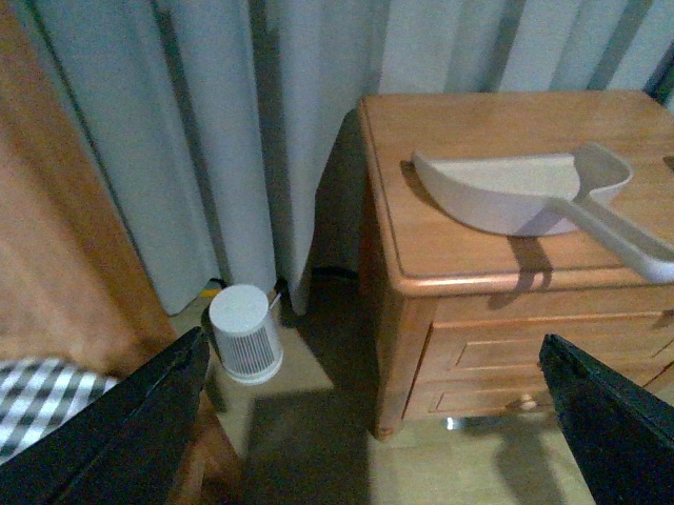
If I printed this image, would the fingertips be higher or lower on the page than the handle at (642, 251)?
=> Lower
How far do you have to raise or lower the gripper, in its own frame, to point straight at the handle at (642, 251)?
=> Down: 8.7 cm
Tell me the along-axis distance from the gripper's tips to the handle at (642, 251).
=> 20.2 cm
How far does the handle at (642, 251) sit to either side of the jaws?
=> Right: 22.8 cm
